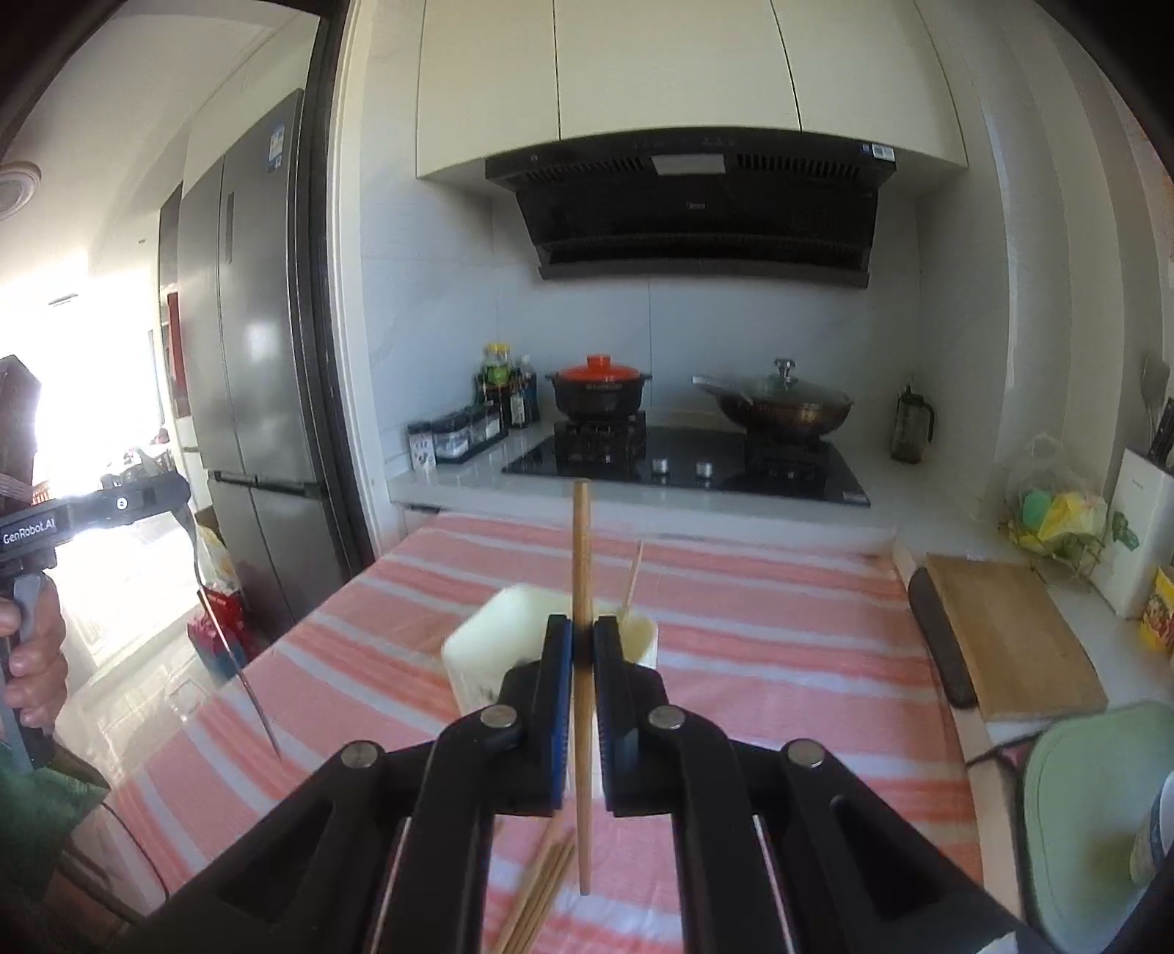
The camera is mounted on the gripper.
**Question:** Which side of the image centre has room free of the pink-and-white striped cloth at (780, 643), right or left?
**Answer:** left

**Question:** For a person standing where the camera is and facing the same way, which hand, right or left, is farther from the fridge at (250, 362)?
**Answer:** right

